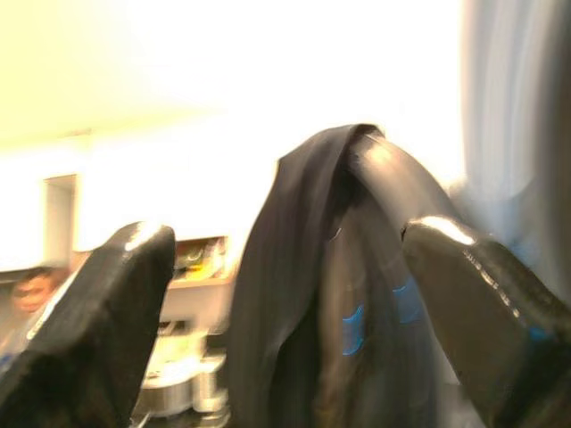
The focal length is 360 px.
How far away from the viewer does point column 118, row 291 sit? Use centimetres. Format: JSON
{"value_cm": 6.5}
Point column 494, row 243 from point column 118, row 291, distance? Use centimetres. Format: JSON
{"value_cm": 7.2}
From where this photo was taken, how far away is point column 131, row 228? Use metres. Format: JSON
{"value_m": 0.088}
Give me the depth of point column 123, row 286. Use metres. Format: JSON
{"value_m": 0.067}
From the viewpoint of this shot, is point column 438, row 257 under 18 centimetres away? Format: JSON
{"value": true}
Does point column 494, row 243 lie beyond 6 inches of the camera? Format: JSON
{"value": false}
